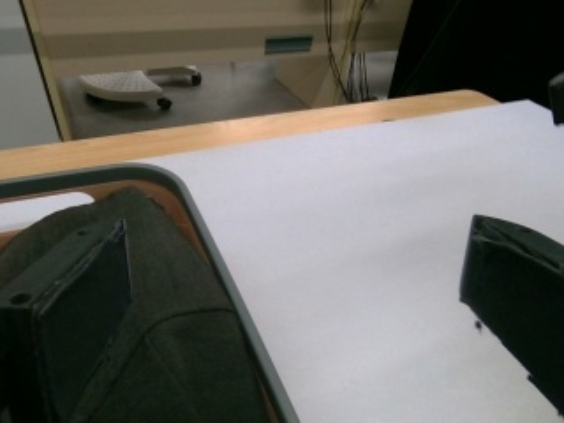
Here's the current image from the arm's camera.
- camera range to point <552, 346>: 75 millimeters
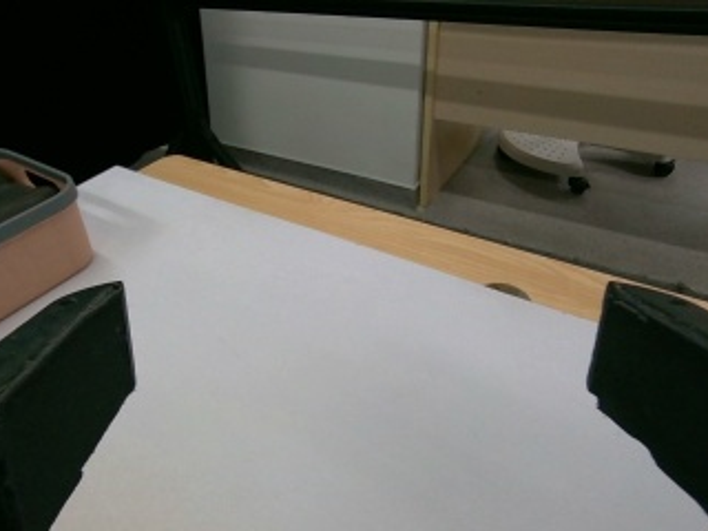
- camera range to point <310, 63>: 1565 millimeters
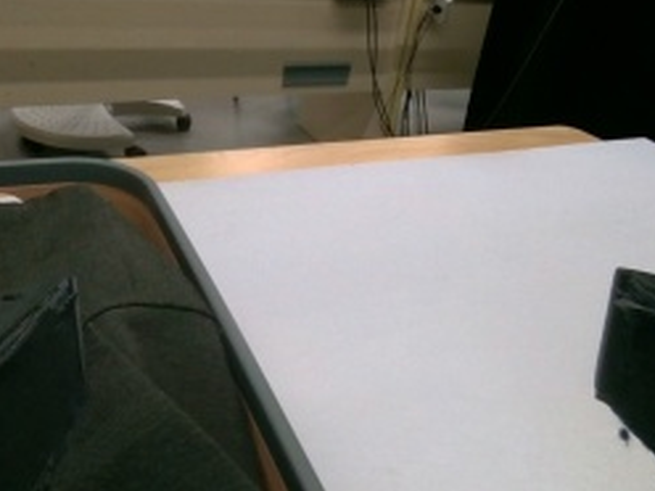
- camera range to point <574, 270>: 419 millimeters
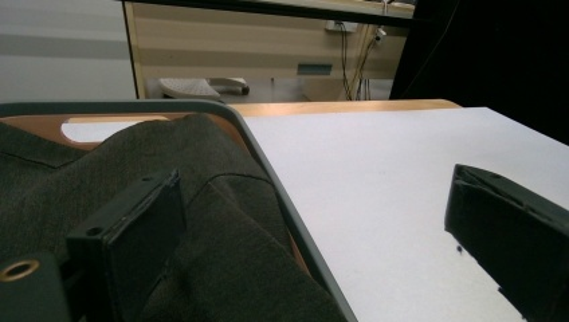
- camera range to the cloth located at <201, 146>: 202 millimeters
